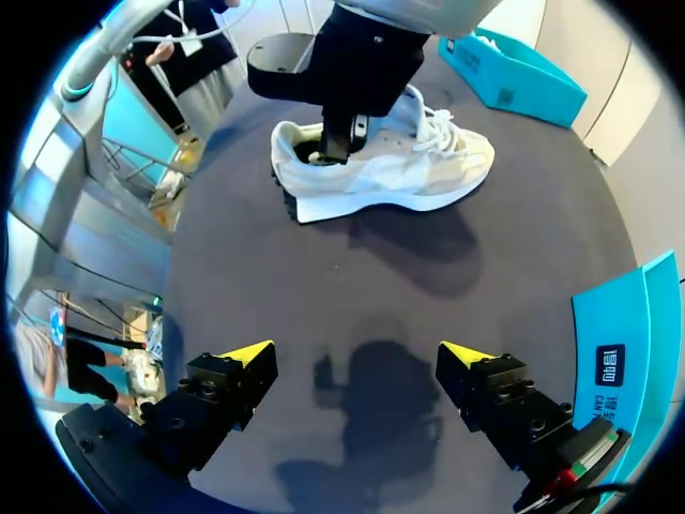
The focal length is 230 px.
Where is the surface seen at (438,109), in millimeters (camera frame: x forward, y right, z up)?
(342, 156, 298)

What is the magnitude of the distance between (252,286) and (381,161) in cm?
21.6

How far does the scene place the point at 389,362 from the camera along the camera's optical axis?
225 mm

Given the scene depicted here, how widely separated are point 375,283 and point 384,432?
0.574 feet

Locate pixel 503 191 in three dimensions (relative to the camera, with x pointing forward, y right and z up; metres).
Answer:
(0.274, 0.219, 0.109)

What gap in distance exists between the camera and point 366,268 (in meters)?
0.261

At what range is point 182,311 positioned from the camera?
10.57 inches

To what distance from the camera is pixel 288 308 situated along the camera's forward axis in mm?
255

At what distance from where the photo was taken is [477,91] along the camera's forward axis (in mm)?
349

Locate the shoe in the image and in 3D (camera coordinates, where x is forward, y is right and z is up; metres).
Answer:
(411, 166), at (0.219, 0.057, 0.103)

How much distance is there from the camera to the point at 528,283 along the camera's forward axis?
231 millimetres

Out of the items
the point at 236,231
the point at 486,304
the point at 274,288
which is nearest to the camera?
the point at 486,304

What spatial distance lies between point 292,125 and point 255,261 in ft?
0.581

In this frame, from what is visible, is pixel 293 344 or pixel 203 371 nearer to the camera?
pixel 203 371

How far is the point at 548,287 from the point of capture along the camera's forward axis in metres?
0.225

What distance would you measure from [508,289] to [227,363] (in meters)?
0.288

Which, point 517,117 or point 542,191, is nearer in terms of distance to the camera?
point 542,191

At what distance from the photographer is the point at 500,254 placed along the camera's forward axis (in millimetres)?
248
